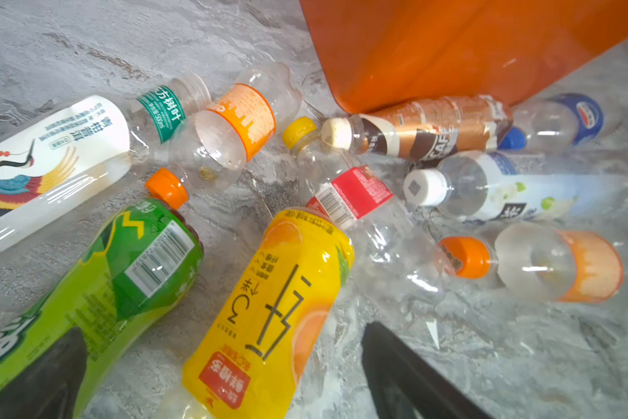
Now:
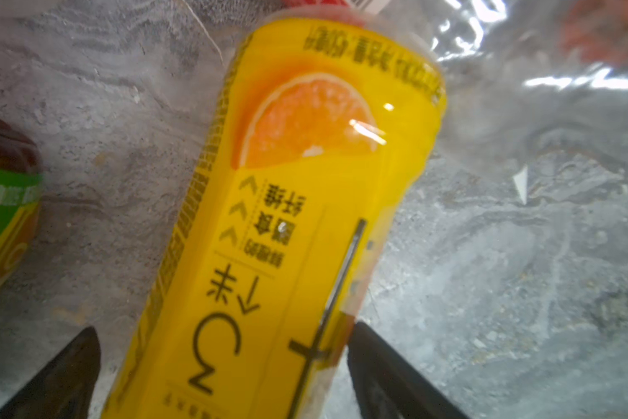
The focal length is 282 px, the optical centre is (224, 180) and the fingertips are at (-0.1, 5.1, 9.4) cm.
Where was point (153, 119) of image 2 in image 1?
[240, 250]
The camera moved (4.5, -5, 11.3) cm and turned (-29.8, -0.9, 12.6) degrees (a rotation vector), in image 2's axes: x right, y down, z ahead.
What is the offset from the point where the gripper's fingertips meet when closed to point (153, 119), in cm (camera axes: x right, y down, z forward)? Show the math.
Same point in image 1: (240, 250)
Lens distortion: small
Corrected for the turn = (240, 250) rotated by (29.8, 0.9, -12.6) degrees = (243, 95)
Shift in x = 243 - 153 = 90 px
Pixels from centre = 243 - 224 = 19 px
Depth = (focal length × move right - pixels from centre × move ahead) / shift = (282 × 4.5 - 19 × 11.3) / 90 = (1269 - 214.7) / 90 = 1054.3 / 90 = 11.7 cm
Right of the camera ≈ -3.0 cm
Down from the camera ≈ -2.4 cm
From the fingertips = (right, down, depth) - fingertips = (-3.0, -2.4, 11.7) - (-0.1, 5.1, 9.4) = (-2.9, -7.5, 2.3) cm
Between the fingers? no
